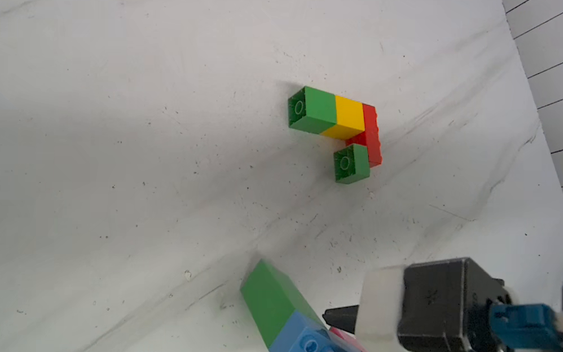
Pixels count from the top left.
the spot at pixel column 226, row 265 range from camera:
323 millimetres
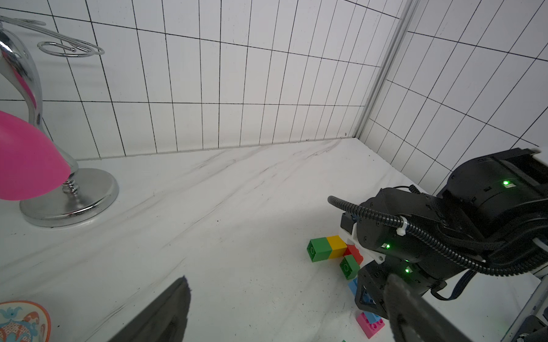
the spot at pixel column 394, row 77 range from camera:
783 millimetres
